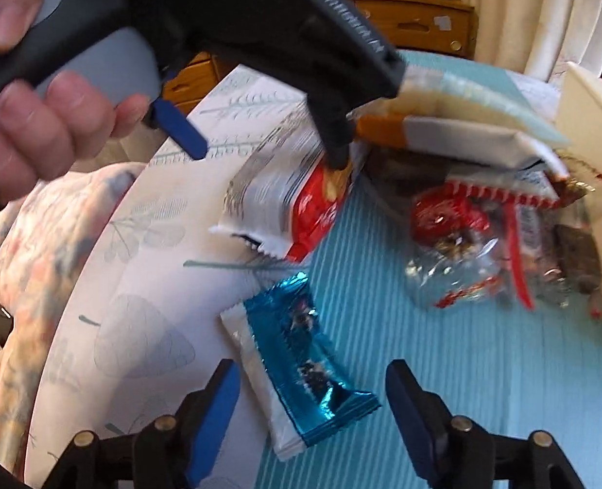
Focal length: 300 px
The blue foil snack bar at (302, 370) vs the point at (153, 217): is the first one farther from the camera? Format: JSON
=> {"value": false}
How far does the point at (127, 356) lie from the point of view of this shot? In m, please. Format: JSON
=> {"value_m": 0.156}
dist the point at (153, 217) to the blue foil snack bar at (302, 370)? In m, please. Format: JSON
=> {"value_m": 0.179}
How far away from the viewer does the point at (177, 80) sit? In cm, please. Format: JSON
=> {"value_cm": 94.7}
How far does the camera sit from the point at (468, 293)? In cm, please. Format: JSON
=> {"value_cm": 13.3}
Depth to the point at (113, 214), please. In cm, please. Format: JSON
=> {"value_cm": 24.4}
